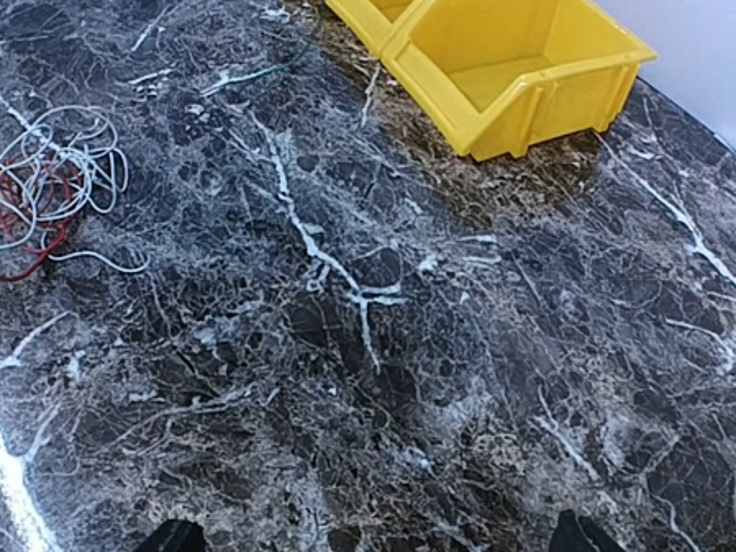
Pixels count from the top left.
Which is the more faraway one, point (171,230) or point (153,58)?
Options: point (153,58) | point (171,230)
point (153,58)
Estimate the distance between the camera and point (400,333).
Options: 16.3 cm | 31.1 cm | 59.3 cm
31.1 cm
Tell me how far into the scene point (184,241) sits, measured from the camera.
Options: 33.9 cm | 60.4 cm
33.9 cm
20 cm: is point (338,375) farther than that from the camera?
Options: Yes | No
Yes
